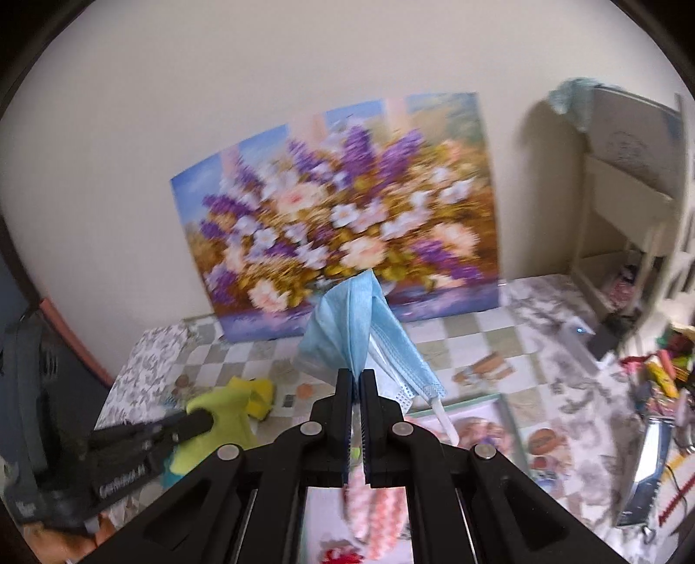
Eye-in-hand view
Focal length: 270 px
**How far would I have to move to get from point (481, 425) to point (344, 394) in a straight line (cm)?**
Roughly 29.0 cm.

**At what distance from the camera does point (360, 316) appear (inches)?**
Looks like 5.5 in.

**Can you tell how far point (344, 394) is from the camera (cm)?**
Depth: 10.0 cm.

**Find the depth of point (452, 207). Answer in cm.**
38.9 cm.

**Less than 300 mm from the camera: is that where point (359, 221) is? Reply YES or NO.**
NO

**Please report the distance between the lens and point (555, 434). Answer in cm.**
26.3 cm from the camera.

